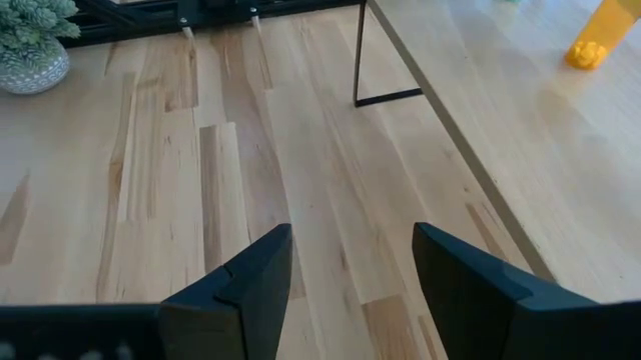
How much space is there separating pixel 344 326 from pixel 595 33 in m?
0.284

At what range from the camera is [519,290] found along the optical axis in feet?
0.204

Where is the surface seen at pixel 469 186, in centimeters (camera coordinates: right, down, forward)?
(15.5, 0.7, 35.2)

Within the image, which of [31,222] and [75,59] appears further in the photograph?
[75,59]

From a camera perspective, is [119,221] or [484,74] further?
[119,221]

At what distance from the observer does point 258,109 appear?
1.372ft

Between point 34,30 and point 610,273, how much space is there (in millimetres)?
564

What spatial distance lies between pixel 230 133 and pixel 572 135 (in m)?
0.335

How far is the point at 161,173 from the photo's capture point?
0.364 m

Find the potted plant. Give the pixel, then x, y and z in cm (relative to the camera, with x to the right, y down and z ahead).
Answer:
(35, 40), at (-33.9, -16.3, 37.4)

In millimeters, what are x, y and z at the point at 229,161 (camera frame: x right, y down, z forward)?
(-111, -22, 373)

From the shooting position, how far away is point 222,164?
37.0 cm

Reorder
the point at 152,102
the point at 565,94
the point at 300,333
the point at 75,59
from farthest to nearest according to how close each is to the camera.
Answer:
the point at 75,59 > the point at 152,102 > the point at 300,333 > the point at 565,94

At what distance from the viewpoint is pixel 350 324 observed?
27.7cm

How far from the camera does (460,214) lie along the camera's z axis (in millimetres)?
333

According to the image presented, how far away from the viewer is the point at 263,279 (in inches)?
2.82

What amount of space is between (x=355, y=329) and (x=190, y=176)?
0.236 meters

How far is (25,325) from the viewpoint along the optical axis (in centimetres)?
3.5
